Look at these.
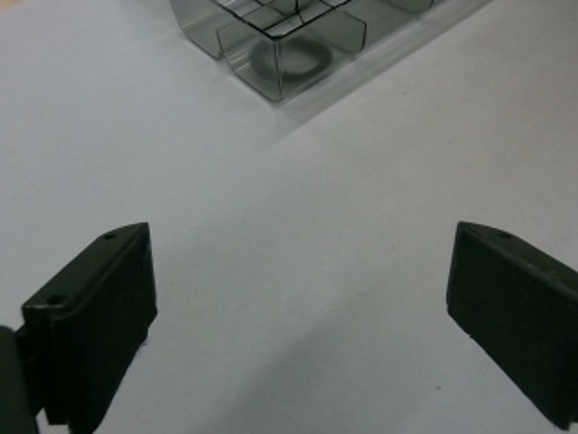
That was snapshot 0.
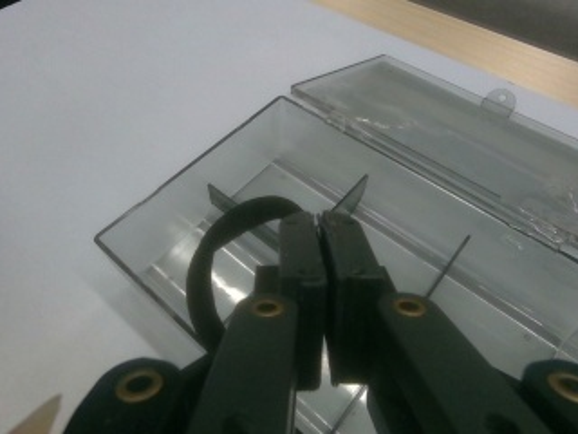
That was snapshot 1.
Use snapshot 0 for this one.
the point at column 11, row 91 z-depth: 265 mm.
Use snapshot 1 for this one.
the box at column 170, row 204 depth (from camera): 189 mm.
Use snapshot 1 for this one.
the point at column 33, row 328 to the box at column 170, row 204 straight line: 91 mm.
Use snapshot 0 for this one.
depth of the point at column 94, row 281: 71 mm.
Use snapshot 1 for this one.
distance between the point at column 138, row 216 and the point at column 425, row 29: 307 mm.
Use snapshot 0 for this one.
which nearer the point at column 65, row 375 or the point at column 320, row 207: The point at column 65, row 375.
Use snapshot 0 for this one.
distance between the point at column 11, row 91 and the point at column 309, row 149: 220 mm.
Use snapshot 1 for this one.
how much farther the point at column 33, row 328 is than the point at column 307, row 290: 115 mm.
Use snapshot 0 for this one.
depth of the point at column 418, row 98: 224 mm.
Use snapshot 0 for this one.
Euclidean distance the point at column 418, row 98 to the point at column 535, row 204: 84 mm.
